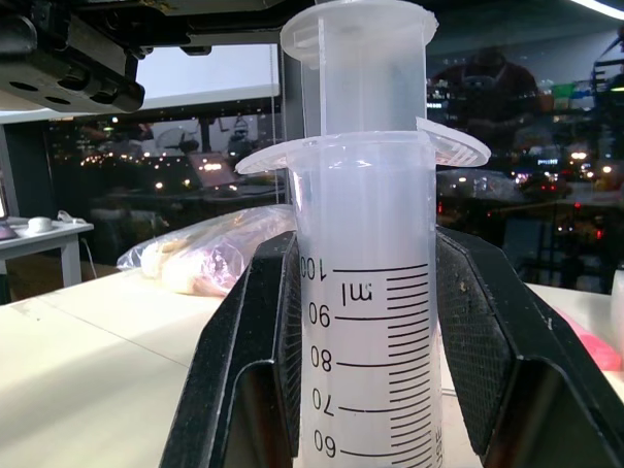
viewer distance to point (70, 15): 8.8 centimeters.
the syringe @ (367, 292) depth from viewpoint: 8.6 centimeters.
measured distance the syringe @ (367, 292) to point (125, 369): 38.1 centimeters.
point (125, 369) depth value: 39.3 centimeters.
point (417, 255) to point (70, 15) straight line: 9.1 centimeters.
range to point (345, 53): 8.7 centimeters.
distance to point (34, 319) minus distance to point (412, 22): 44.2 centimeters.
